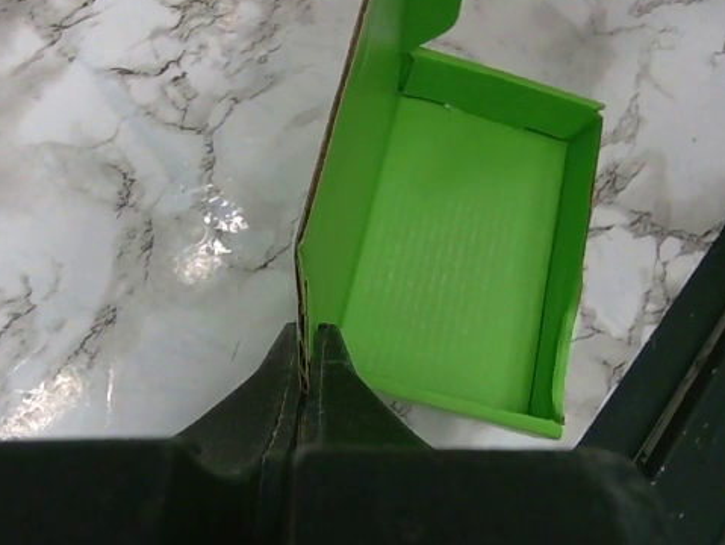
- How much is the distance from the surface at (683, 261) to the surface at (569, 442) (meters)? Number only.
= 0.117
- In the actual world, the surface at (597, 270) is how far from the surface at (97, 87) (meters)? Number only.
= 0.233
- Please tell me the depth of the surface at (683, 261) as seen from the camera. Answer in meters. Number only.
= 0.303
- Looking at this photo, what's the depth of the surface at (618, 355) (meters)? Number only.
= 0.277
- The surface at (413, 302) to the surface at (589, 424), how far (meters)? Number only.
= 0.106
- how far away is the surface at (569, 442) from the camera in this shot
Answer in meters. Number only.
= 0.257
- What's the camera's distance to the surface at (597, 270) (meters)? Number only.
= 0.284
